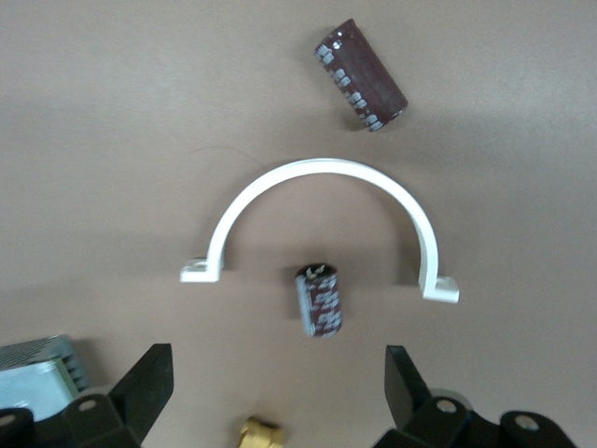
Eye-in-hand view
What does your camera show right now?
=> A white arch-shaped part and two dark brown cylindrical components lie on a plain greyish-beige surface, with black gripper fingers at the bottom.
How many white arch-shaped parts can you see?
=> Just one
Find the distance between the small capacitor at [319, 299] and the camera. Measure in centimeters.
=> 25.6 cm
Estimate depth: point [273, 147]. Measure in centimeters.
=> 25.1 cm
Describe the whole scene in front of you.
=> On a plain greyish-beige surface there is a white arch with a small foot at each end, with one dark brown cylinder beyond it and another standing near its opening. A brass-coloured piece is partly visible at the bottom edge, and a light blue and grey object sits at the lower left. Your black gripper fingers reach in from the bottom corners.
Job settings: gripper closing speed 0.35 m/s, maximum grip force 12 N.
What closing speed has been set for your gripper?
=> 0.35 m/s
